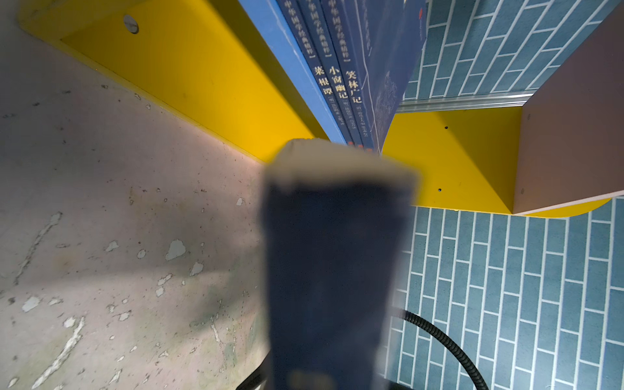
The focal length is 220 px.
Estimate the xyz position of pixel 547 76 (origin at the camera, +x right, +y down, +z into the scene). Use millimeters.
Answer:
(638, -335, 574)

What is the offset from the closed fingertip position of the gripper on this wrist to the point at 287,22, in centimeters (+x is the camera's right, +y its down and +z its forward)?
(-0.6, -12.8, 0.0)

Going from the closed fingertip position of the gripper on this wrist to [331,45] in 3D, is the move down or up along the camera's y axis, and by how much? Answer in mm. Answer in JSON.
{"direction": "up", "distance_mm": 123}

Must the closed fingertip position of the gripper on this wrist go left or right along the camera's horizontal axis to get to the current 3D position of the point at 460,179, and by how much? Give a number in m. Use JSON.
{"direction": "right", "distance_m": 0.326}

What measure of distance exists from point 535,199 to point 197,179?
0.503 m

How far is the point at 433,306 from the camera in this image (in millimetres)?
704

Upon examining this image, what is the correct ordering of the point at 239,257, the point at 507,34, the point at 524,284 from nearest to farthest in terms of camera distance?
1. the point at 239,257
2. the point at 507,34
3. the point at 524,284

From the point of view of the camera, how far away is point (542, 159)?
345mm

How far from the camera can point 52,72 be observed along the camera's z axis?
13.2cm

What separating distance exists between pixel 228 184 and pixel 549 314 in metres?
0.876

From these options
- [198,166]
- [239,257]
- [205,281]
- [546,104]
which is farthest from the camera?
[546,104]

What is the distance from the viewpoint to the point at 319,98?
142 millimetres

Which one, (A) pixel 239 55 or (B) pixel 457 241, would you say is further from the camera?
(B) pixel 457 241

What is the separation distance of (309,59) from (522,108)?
1.769 ft

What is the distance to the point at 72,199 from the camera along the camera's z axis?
5.72 inches

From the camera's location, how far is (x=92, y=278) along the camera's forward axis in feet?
0.523

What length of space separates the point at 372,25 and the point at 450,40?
1.929 feet

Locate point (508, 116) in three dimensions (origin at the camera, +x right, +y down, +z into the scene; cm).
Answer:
(40.4, -17.9, 43.2)

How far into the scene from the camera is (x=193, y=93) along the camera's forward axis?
0.205m

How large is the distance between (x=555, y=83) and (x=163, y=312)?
1.992ft

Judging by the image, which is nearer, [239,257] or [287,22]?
[287,22]

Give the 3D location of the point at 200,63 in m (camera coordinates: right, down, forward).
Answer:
(-0.098, -0.132, 0.207)

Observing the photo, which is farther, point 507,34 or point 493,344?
point 493,344

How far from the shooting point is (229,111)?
248mm

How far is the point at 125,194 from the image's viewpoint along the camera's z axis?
0.567 ft

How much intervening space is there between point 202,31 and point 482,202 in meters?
0.525

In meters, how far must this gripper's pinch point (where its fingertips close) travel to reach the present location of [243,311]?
0.261
